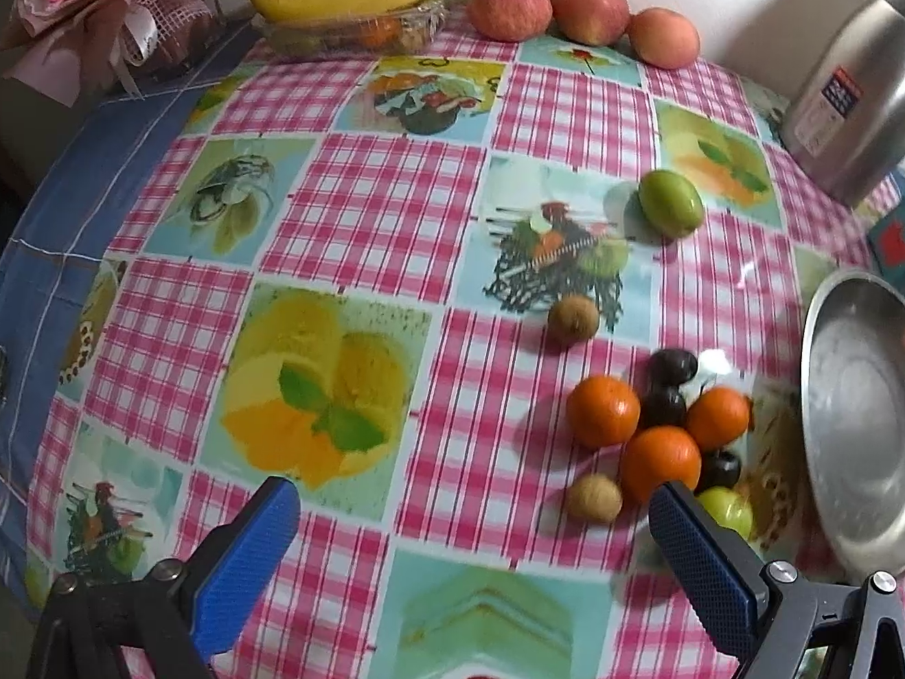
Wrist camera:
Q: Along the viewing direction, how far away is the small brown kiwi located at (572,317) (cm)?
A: approx. 20.8 centimetres
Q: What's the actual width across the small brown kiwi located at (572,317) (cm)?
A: approx. 2.7 centimetres
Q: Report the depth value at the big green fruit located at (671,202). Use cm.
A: approx. 22.4 centimetres
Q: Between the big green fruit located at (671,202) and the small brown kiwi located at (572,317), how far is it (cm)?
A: approx. 10.4 centimetres
